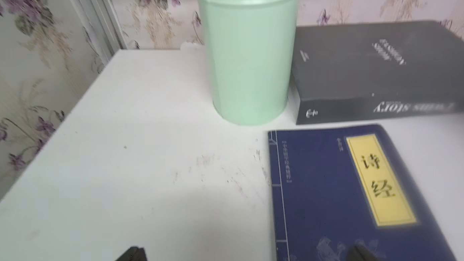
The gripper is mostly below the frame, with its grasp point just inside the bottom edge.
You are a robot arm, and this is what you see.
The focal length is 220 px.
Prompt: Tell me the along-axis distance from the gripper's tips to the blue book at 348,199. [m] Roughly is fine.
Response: Around 0.10 m

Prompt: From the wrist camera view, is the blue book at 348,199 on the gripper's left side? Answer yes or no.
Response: No

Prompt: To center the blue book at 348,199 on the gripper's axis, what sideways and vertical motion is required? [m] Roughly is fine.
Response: Right by 0.09 m and down by 0.06 m

